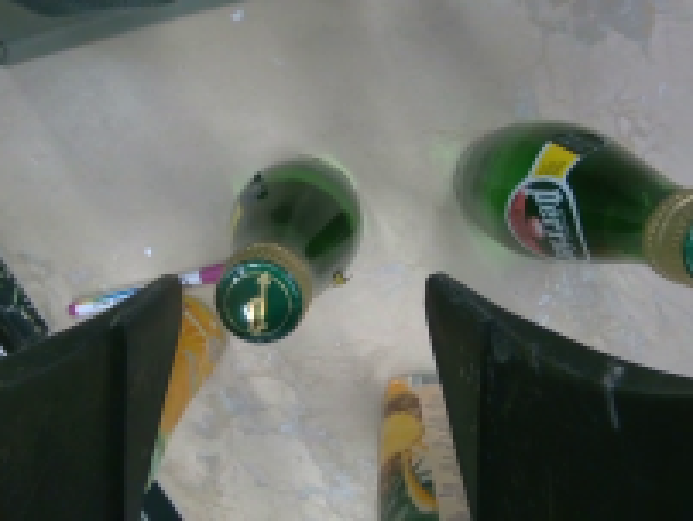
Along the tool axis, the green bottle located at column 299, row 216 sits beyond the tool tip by 38 millimeters.
